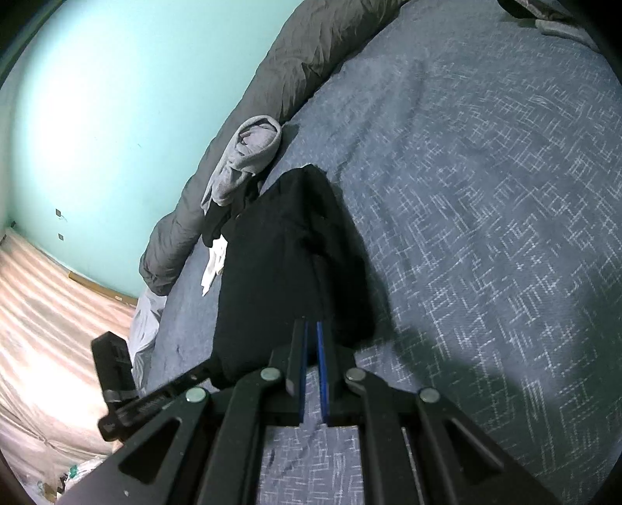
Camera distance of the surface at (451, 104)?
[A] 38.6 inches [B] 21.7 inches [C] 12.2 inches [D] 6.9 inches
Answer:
D
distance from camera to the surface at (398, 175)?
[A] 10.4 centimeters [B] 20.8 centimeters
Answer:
B
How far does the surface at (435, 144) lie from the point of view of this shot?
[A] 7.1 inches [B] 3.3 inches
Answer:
A
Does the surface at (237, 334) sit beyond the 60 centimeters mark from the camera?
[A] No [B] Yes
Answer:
A
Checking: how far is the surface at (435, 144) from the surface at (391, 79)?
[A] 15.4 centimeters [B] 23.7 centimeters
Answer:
B
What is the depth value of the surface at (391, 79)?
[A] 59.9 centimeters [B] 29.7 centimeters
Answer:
B
